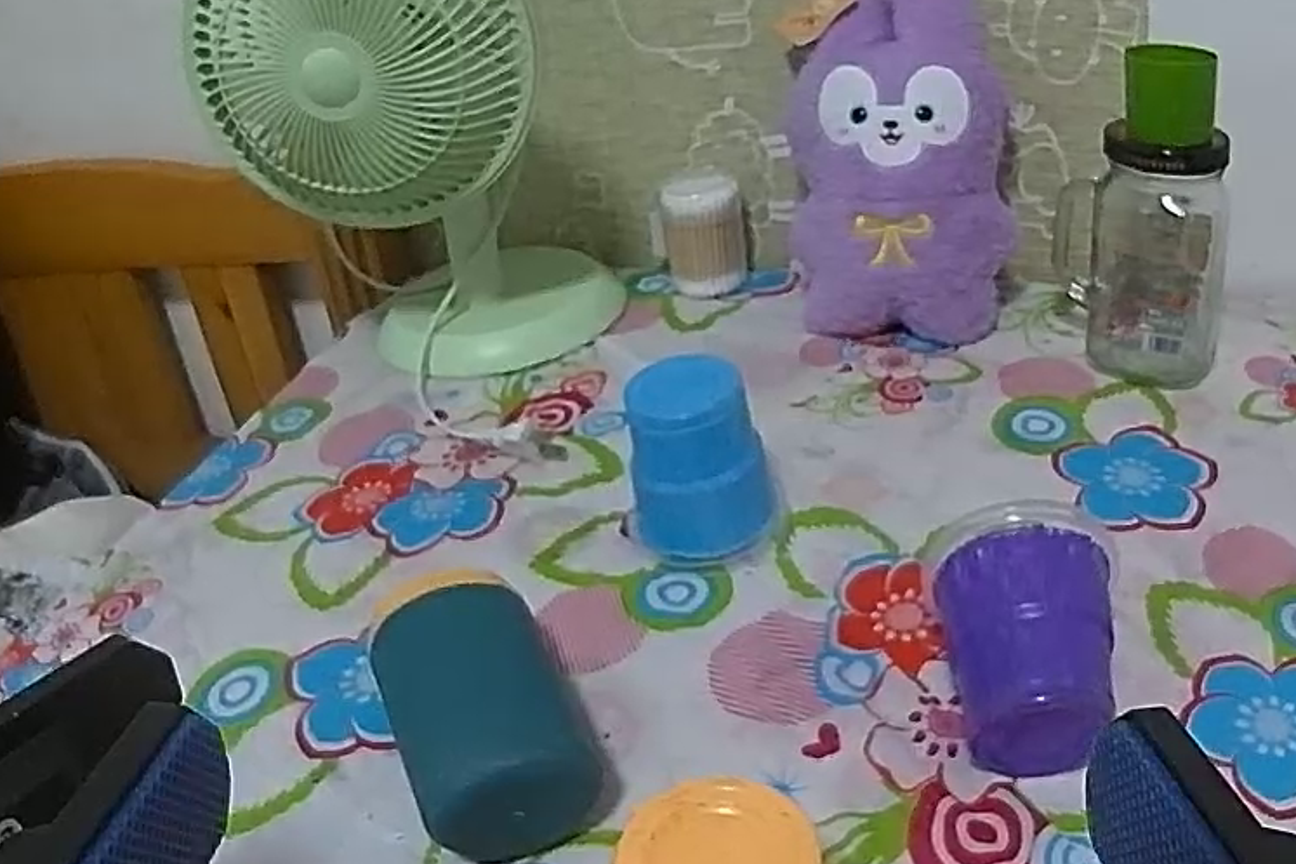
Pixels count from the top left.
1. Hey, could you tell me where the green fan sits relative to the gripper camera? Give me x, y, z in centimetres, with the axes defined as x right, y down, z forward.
(-15.9, -19.9, 53.7)
